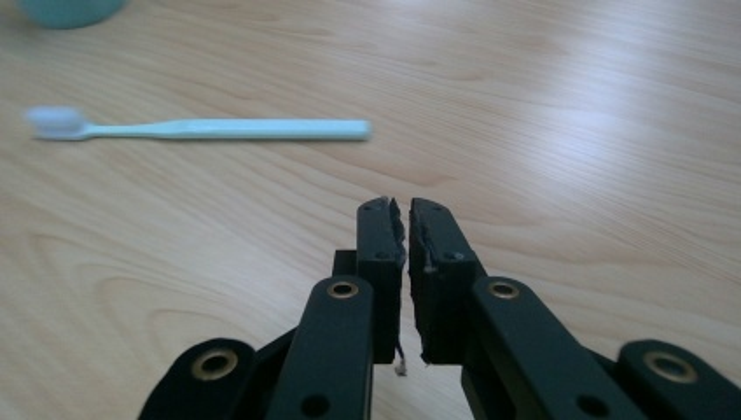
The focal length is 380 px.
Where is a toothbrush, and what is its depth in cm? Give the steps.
Location: (60, 123)
Edges: (30, 123), (369, 123)
Apparent span = 369 − 30 = 339 px
Actual span ≈ 18.6 cm
Distance = focal length × actual span ÷ apparent span = 380 × 18.6 ÷ 339 = 20.8 cm
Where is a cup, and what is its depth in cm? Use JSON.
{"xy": [63, 20], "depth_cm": 28.3}
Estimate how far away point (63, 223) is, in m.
0.180
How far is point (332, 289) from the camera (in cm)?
7.4
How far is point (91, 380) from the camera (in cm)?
13.8
